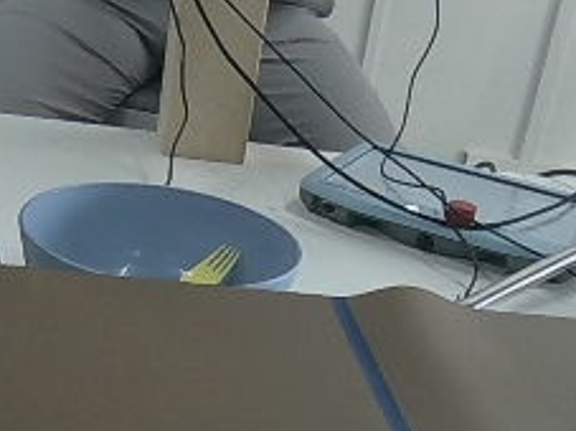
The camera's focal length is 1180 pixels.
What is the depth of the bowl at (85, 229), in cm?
82.5
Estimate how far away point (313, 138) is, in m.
1.523
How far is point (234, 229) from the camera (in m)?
0.886
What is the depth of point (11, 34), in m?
1.479
